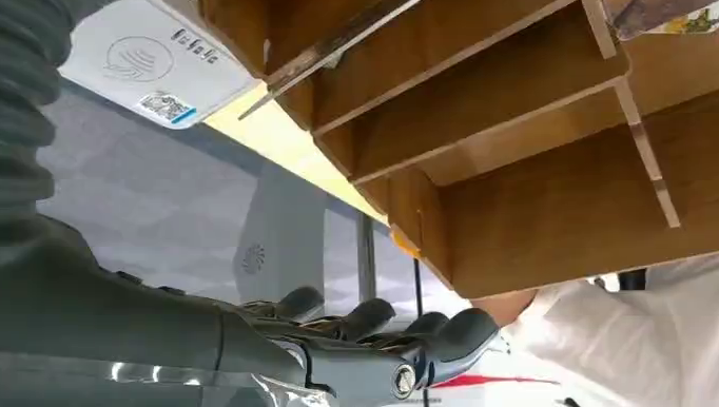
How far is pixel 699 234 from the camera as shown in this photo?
0.556 feet

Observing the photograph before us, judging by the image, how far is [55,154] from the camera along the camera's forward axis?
179.5 centimetres

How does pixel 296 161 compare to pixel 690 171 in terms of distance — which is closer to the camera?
pixel 690 171

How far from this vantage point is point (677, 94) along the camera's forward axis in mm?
187

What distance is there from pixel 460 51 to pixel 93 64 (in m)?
0.183

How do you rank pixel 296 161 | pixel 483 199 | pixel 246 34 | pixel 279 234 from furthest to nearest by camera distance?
1. pixel 279 234
2. pixel 296 161
3. pixel 483 199
4. pixel 246 34

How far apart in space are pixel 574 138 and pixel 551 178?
0.068 ft

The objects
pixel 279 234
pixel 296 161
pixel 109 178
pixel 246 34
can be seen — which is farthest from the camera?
pixel 109 178

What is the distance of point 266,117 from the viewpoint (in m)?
0.321

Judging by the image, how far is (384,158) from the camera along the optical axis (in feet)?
0.590

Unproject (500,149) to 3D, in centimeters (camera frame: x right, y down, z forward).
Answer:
(6.8, -2.6, 22.1)

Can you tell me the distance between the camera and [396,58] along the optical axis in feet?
0.514

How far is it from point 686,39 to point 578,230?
0.269 feet

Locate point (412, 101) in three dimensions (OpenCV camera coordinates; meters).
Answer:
(0.021, -0.040, 0.181)

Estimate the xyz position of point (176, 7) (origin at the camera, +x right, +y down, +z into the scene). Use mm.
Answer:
(-79, -85, 198)

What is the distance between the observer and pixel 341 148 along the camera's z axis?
18.7 cm

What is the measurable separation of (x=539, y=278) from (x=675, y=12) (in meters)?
0.112

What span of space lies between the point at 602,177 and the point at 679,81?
46mm

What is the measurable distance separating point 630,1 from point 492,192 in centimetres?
9.9

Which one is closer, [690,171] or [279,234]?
[690,171]

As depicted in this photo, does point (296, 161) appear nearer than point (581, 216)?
No

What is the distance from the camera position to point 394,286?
3.797 meters

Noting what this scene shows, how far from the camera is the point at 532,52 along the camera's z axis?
0.502 feet
